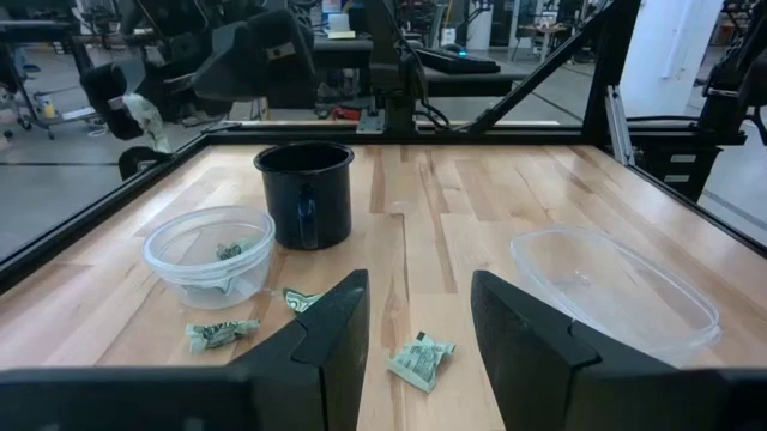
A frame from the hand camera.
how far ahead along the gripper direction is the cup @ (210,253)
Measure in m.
The cup @ (210,253): 0.265 metres.
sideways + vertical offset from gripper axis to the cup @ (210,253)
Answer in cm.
You'd move 19.3 centimetres left and 11.4 centimetres down.
